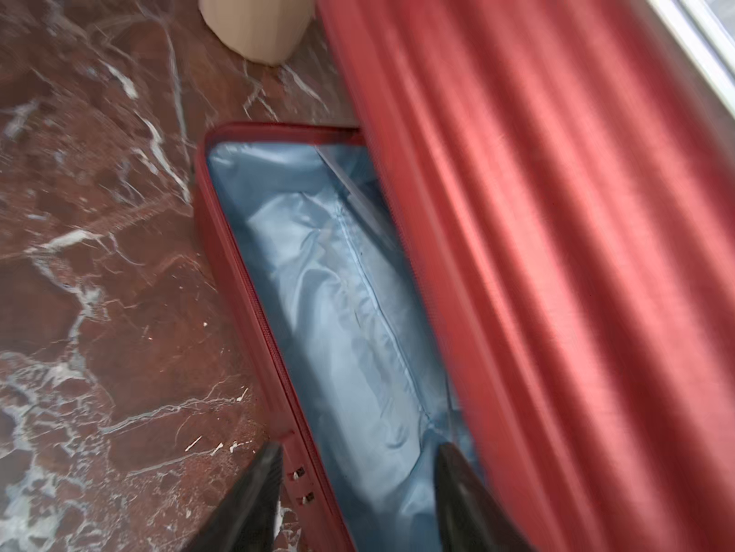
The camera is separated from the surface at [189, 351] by 30.2 cm.
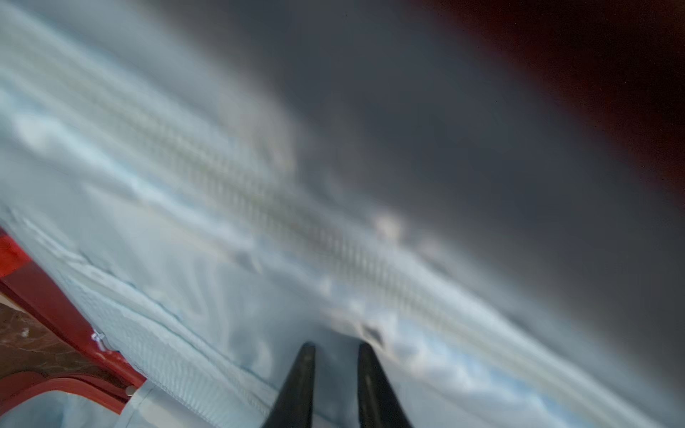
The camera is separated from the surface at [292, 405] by 6.4 cm.
